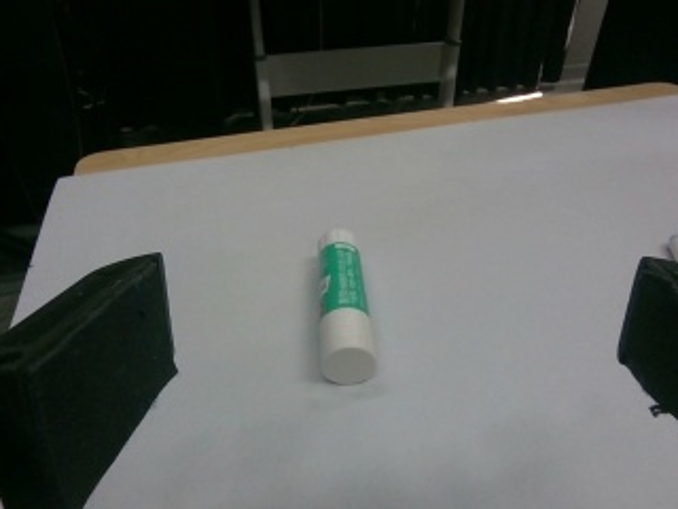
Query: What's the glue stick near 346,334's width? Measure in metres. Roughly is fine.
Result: 0.02
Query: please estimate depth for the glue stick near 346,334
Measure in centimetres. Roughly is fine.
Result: 21
